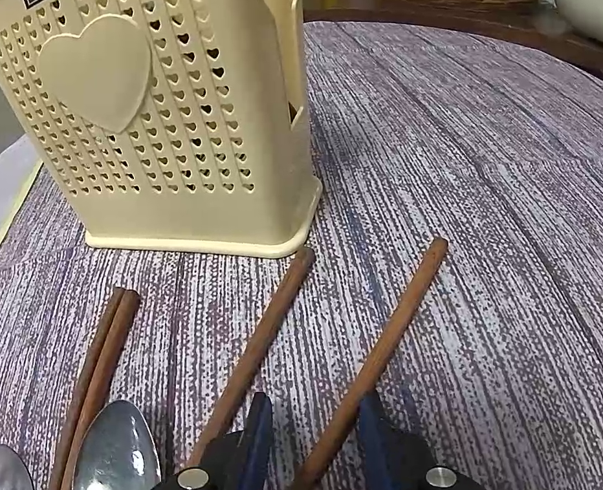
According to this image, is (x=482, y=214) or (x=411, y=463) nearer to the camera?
(x=411, y=463)

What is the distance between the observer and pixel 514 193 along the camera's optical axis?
0.19m

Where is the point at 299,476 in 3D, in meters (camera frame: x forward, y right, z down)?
(0.107, -0.001, 0.070)

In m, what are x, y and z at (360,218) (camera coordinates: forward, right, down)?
(0.192, 0.028, -0.013)

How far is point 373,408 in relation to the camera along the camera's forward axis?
0.345ft

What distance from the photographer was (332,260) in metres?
0.17

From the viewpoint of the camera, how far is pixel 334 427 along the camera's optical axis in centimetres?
11.7

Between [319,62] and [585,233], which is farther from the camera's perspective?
[319,62]

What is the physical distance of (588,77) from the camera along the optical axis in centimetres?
33.7

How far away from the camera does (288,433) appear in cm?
12.0

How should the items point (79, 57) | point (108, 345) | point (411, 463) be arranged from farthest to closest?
point (108, 345) → point (79, 57) → point (411, 463)

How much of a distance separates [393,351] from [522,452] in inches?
2.32

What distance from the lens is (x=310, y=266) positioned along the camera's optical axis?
171 mm

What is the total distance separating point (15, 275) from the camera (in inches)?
7.98

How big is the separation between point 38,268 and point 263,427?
18.5 centimetres

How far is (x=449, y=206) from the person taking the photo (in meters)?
0.19

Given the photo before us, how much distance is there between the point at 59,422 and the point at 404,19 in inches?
27.79

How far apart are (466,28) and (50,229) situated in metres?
0.64

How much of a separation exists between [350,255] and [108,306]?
11.3 cm

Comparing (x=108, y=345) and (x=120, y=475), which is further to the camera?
(x=108, y=345)

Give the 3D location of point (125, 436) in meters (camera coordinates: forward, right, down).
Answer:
(0.108, -0.058, 0.059)

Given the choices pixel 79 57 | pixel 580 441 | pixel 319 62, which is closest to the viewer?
pixel 580 441

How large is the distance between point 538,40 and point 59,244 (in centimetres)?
68.5
